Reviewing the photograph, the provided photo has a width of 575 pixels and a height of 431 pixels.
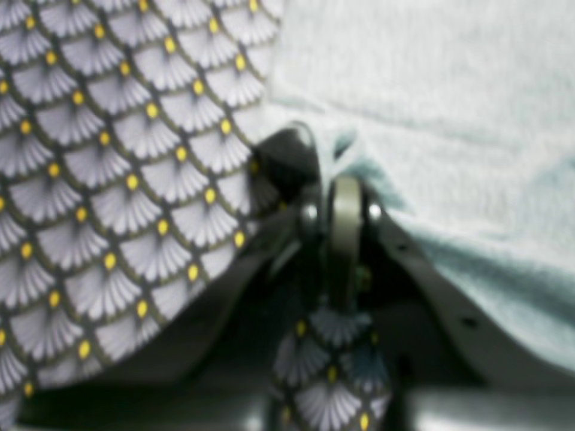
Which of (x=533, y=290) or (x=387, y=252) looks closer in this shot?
(x=387, y=252)

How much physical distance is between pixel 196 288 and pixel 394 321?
11.5cm

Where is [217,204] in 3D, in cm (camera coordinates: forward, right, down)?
(17.8, -3.6, -0.6)

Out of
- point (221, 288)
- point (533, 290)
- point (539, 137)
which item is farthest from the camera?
point (539, 137)

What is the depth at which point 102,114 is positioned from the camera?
0.186m

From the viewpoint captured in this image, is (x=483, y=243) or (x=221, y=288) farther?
(x=483, y=243)

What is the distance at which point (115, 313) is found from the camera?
0.168 m

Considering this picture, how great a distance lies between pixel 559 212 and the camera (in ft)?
0.558

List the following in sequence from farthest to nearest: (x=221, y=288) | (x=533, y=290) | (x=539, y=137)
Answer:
1. (x=539, y=137)
2. (x=533, y=290)
3. (x=221, y=288)

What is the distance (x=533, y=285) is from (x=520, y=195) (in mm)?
54

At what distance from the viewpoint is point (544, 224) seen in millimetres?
171

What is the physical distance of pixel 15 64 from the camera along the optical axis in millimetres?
192

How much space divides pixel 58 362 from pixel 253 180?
12.4 cm

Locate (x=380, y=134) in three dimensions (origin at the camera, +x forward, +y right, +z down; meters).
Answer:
(0.188, 0.056, -0.048)

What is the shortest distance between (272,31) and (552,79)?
187 mm

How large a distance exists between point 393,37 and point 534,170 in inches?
4.70

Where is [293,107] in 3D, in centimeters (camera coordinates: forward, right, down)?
(19.0, 0.4, -6.2)

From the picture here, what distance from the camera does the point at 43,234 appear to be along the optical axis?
0.174 m

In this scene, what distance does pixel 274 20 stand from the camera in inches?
7.84

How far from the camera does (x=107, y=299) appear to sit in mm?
169

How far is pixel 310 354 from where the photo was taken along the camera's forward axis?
163 mm

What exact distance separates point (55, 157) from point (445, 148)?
21.3 cm

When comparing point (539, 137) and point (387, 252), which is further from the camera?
point (539, 137)
